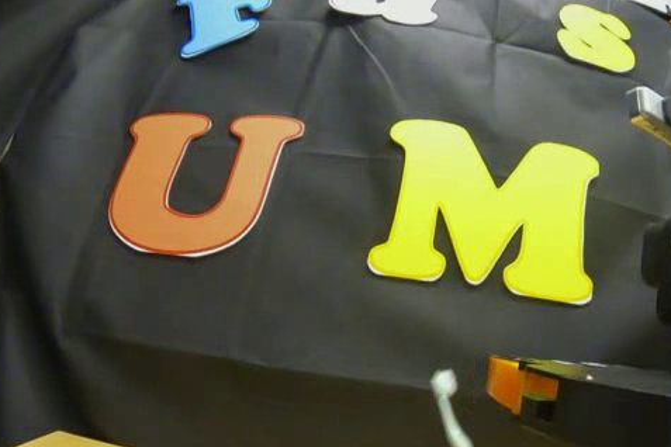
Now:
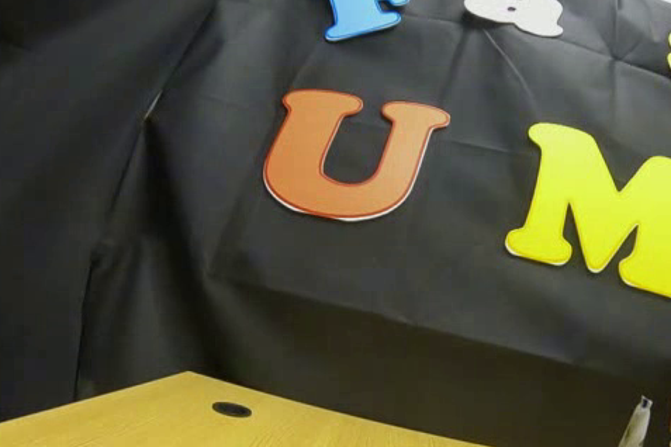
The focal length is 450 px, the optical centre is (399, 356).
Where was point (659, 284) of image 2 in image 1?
[552, 289]
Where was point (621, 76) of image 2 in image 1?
[502, 60]
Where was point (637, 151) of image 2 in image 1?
[520, 140]
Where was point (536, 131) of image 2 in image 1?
[400, 130]
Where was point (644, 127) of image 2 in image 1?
[529, 112]
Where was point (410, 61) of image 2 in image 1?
[266, 69]
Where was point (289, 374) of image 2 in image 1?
[151, 429]
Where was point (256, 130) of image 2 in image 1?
[104, 164]
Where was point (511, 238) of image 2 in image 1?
[374, 255]
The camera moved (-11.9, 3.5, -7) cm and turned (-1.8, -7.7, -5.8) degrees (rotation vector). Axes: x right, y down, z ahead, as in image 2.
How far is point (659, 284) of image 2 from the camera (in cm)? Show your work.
In image 1: (552, 289)
Lens distortion: too large to triangulate
Depth ≈ 68.3 cm
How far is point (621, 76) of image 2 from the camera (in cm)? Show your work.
In image 1: (502, 60)
Lens distortion: too large to triangulate
Depth ≈ 67.9 cm
